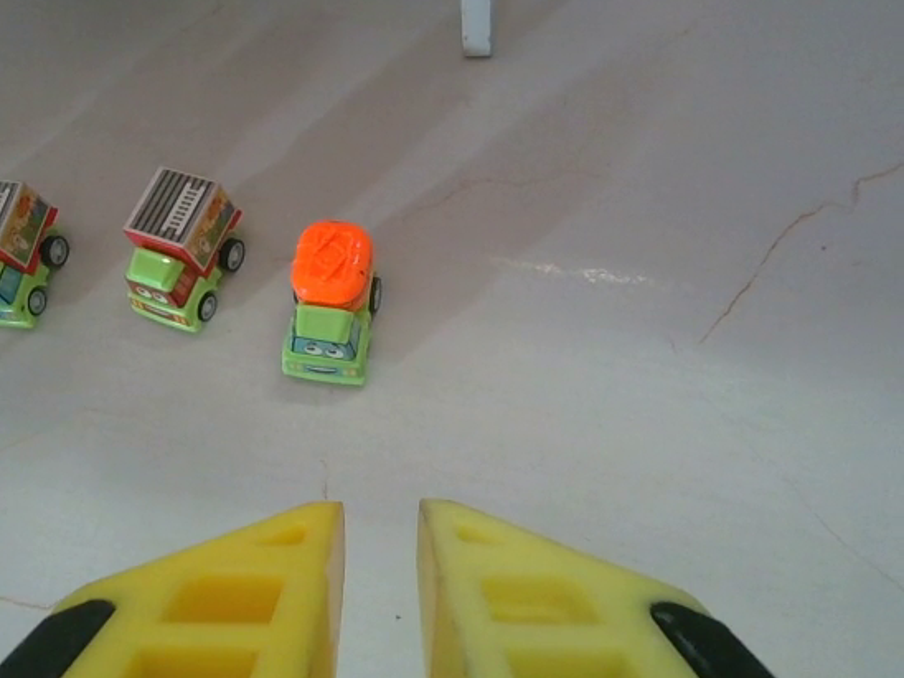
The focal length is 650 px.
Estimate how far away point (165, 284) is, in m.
0.23
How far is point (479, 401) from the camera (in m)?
0.22
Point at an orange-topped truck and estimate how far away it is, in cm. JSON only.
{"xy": [337, 286], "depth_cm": 20.8}
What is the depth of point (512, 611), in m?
0.07
